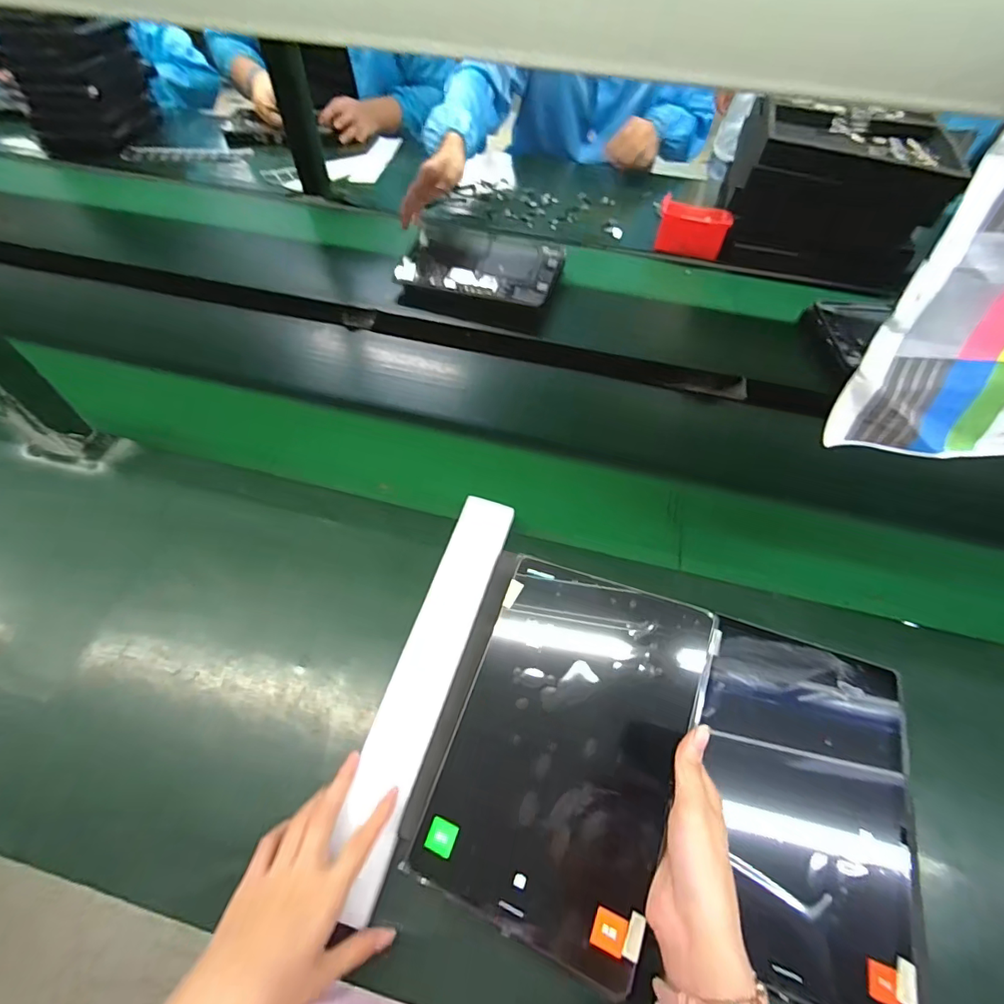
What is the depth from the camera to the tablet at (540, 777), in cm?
36.7
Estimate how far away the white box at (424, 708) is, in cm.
44.6
